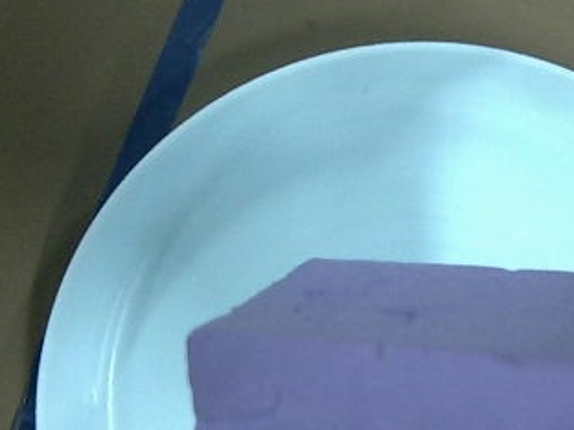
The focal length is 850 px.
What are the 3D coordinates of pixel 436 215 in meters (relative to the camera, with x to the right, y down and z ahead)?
(0.039, 0.000, 0.221)

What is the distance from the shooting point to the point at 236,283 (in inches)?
8.94

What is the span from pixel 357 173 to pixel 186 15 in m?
0.06

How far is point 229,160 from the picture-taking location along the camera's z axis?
0.22 metres

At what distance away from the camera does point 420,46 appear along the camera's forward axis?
210mm

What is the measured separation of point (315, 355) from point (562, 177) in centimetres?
12.1

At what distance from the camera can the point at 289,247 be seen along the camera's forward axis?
0.23 m

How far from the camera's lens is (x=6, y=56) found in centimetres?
23.2

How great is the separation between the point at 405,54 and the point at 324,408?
0.376 feet

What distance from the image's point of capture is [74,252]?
234 millimetres

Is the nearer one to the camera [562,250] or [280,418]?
[280,418]

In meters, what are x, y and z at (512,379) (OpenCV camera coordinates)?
(0.031, 0.022, 0.113)

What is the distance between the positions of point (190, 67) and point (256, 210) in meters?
0.04

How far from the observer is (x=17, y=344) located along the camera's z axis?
23.7 centimetres

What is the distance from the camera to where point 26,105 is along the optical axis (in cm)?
23.3

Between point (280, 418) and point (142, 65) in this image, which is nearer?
point (280, 418)
